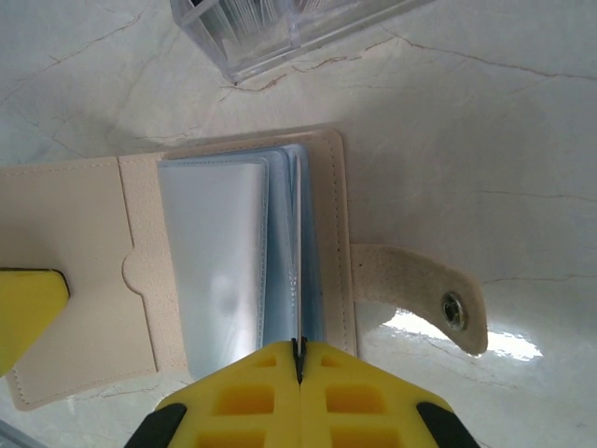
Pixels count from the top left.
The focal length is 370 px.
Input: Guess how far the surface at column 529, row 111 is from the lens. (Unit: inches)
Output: 4.0 in
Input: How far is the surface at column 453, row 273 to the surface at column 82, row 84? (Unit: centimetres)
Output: 18.9 cm
